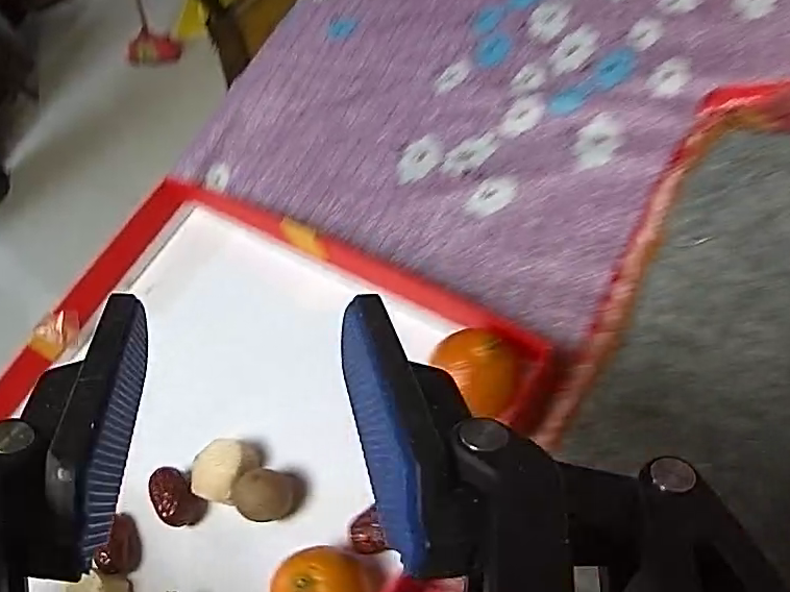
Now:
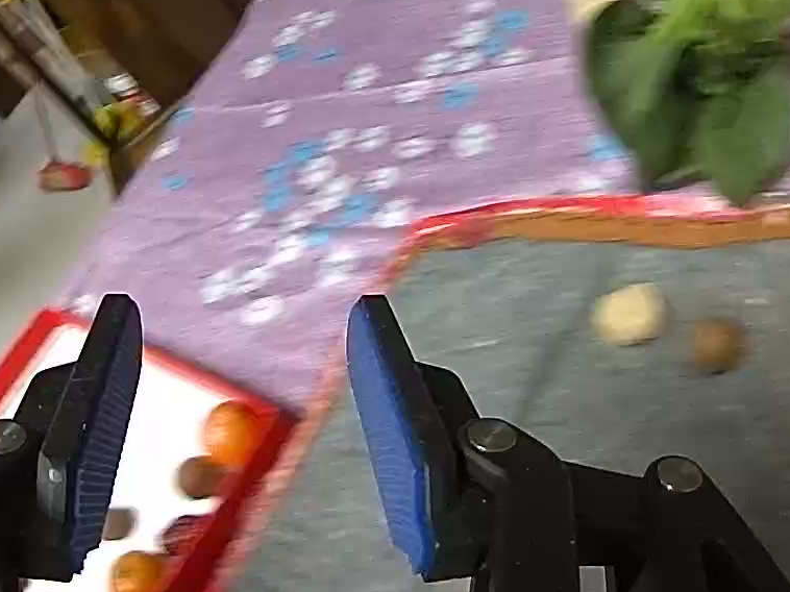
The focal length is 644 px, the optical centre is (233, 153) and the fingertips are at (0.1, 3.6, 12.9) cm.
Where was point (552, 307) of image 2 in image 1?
out of view
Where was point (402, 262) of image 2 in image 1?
[697, 143]
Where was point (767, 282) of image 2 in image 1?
out of view
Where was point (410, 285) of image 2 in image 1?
[719, 174]
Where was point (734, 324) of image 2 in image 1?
out of view
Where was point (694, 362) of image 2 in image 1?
out of view
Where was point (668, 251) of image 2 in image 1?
out of view
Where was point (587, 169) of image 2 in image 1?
out of view
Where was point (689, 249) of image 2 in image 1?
out of view
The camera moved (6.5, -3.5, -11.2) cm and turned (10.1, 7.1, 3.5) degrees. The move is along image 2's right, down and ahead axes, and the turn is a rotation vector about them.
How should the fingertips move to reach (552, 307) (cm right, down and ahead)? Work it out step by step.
Match in image 1: out of view, so can't triangulate
Estimated depth ≈ 25.7 cm
Right of the camera ≈ 14.3 cm
Down from the camera ≈ 6.9 cm
Offset = (right, down, depth) − fingertips = (14.3, 6.9, 25.7) − (0.1, 3.6, 12.9) = (14.2, 3.3, 12.8) cm
If I closed now, would that point be between the fingertips? no
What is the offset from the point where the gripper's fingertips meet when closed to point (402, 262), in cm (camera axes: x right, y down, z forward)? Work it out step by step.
Match in image 1: (697, 143)
Lens distortion: too large to triangulate
Estimated depth ≈ 33.0 cm
Right of the camera ≈ 9.0 cm
Down from the camera ≈ 5.8 cm
Offset = (right, down, depth) − fingertips = (9.0, 5.8, 33.0) − (0.1, 3.6, 12.9) = (8.9, 2.2, 20.1) cm
If I closed now, would that point be between the fingertips? no
